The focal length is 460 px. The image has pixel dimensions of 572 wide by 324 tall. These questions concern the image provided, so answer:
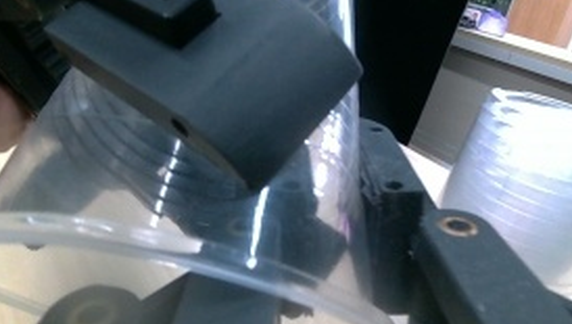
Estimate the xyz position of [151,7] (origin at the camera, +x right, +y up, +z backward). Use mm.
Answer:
(-18, 21, -59)

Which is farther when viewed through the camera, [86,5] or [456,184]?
[456,184]

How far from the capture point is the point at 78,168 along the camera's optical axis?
3.00 inches

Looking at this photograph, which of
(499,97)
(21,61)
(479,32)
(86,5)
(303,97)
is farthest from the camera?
(479,32)

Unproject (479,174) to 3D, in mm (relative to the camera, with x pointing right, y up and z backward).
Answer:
(68, -4, -160)

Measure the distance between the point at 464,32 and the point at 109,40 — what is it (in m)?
1.821

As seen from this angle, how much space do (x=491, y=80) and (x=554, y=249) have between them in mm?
1668

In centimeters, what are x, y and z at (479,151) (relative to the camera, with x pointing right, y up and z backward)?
(6.9, 0.4, -16.2)

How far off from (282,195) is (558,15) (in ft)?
9.855

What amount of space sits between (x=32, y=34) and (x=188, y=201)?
8.6 cm

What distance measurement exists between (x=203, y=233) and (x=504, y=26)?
6.691 ft

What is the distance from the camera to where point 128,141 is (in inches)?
2.91

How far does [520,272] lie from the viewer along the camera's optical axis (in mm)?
63

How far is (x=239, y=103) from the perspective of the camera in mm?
55

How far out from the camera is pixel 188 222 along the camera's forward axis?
0.203 ft

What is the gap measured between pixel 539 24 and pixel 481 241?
9.860ft

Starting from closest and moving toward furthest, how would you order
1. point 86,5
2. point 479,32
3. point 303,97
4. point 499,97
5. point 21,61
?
point 303,97 → point 86,5 → point 21,61 → point 499,97 → point 479,32

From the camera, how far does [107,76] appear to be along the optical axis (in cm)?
6.3

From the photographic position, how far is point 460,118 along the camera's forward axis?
1.765m

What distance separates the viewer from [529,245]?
153 millimetres

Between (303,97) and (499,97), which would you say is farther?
(499,97)

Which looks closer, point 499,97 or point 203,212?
point 203,212

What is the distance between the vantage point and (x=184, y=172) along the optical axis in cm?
6.3
